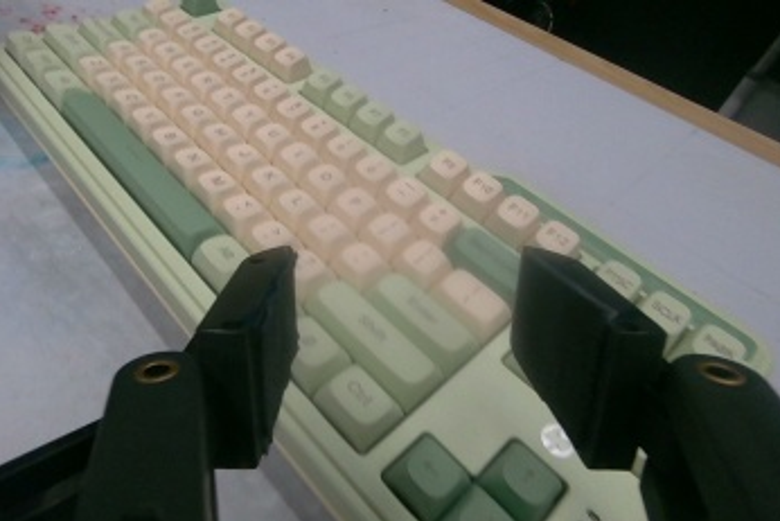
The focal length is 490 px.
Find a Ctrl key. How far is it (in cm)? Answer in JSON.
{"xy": [359, 409], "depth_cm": 14.1}
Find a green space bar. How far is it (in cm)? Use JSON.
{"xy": [185, 224], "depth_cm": 18.1}
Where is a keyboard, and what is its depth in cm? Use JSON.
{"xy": [228, 152], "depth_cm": 21.0}
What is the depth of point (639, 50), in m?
1.521
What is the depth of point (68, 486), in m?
0.064
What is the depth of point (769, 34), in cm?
124.6
